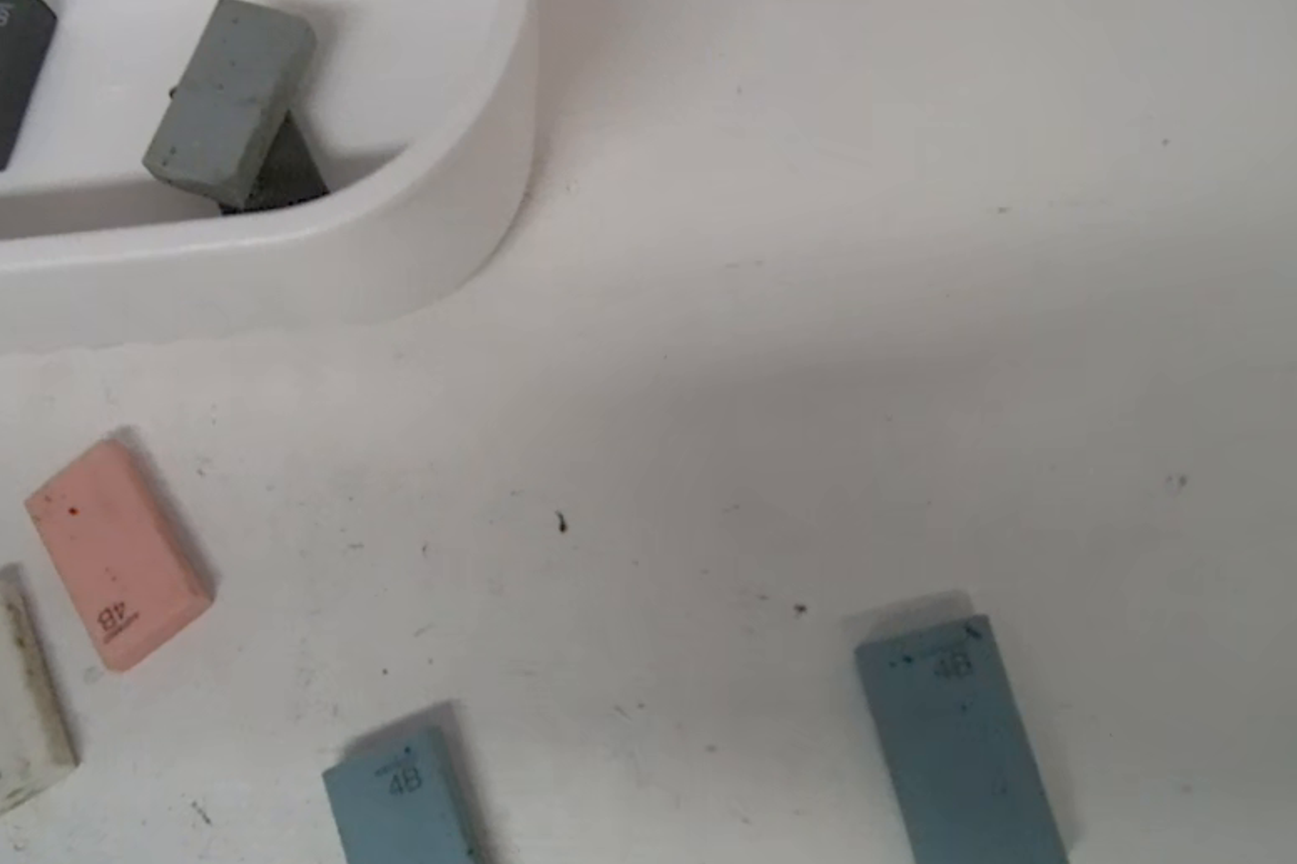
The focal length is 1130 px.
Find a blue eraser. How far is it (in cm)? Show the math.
Location: (938, 686)
Endpoints: (891, 778), (1027, 737)
Size in the image = √((1027 − 891)² + (778 − 737)²) = 142 px
Actual size ≈ 2.5 cm
Depth = focal length × actual size / size in the image = 1130 × 2.5 / 142 = 19.9 cm
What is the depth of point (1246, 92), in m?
0.239
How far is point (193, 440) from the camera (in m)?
0.267
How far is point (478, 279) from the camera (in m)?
0.263
